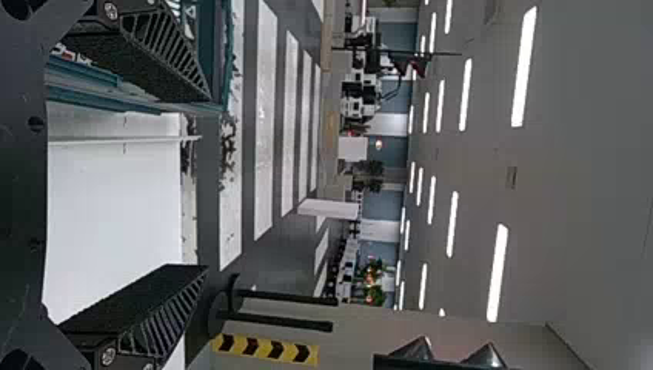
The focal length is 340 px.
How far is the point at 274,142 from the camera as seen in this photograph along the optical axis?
368.6 centimetres

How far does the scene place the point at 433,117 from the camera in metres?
9.013

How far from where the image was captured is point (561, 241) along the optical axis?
276.7 cm

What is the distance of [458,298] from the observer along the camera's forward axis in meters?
5.594

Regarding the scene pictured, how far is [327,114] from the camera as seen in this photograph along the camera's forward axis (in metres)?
7.073

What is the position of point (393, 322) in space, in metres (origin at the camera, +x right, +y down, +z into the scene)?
(0.570, 1.191, 2.840)

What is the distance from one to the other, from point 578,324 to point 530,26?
2.985m

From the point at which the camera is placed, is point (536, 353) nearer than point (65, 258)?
No

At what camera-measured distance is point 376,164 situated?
13.652 meters

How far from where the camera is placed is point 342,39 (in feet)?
21.310

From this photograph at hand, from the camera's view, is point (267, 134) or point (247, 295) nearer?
point (247, 295)

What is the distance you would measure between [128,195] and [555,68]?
3674 millimetres

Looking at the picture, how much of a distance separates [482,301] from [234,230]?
3.532 meters

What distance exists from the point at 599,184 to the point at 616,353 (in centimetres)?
110.5

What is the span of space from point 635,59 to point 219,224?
2.999 meters

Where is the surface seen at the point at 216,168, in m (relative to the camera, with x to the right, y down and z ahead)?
(-0.781, -0.104, 2.366)

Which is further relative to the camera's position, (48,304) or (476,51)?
(476,51)

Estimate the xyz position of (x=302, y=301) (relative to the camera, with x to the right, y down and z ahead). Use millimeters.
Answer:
(-198, 970, 2742)

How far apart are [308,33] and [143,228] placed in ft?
16.458

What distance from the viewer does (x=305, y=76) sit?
5.015 m

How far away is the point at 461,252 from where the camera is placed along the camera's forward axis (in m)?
5.618

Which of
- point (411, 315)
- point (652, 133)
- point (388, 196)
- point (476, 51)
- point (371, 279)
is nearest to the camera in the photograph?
point (652, 133)

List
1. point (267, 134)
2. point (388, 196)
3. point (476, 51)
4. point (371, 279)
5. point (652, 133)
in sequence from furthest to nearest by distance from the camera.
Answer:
point (388, 196)
point (371, 279)
point (476, 51)
point (267, 134)
point (652, 133)
